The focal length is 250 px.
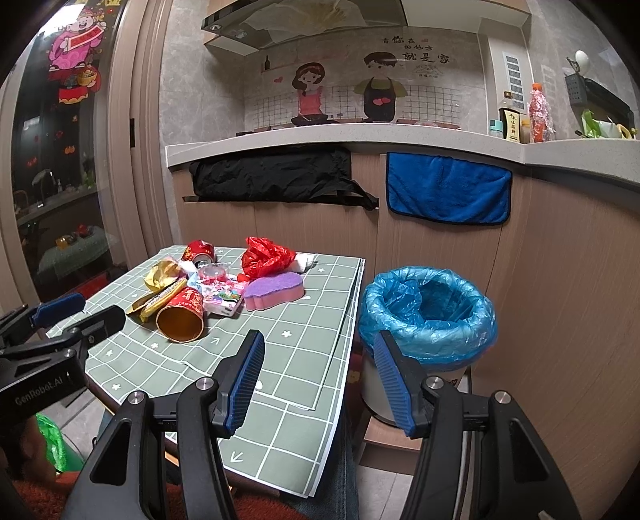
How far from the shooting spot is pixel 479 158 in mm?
484

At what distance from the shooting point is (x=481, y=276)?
0.60 meters

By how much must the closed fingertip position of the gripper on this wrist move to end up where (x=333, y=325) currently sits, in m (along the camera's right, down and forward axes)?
(0.021, 0.045, 0.231)

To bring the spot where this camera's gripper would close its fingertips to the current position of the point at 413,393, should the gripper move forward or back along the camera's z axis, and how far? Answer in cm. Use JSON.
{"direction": "back", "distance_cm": 5.7}

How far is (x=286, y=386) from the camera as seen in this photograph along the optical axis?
0.863 ft

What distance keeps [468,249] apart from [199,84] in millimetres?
1418

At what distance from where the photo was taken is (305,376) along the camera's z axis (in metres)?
0.28

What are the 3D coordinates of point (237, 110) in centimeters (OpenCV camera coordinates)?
(-49.0, -98.2, 121.0)

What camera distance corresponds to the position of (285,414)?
0.23 metres

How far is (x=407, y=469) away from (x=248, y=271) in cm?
65.0

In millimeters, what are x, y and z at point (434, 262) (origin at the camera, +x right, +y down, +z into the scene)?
(334, -24, 654)

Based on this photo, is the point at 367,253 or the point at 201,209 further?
the point at 201,209

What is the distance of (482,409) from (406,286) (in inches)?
15.89

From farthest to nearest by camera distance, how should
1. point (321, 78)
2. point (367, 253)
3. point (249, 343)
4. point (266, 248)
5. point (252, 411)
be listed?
1. point (321, 78)
2. point (367, 253)
3. point (266, 248)
4. point (252, 411)
5. point (249, 343)

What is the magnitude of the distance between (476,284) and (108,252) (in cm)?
170.5

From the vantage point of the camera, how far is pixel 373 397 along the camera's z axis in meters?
0.46

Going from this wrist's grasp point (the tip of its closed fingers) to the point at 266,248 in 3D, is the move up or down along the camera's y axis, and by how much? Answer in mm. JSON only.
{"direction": "up", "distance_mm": 77}

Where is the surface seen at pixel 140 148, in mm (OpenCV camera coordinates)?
(-800, -553, 789)

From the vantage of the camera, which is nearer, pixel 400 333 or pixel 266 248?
pixel 400 333

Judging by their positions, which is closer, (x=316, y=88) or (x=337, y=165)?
(x=337, y=165)

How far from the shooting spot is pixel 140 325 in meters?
0.35

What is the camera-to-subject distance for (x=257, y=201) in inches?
32.10

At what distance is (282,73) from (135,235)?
1173mm

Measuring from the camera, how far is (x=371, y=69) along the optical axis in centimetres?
90.2

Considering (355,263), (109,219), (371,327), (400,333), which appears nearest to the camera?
(400,333)

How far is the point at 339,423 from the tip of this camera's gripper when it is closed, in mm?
170

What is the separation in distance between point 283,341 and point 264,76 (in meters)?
1.51
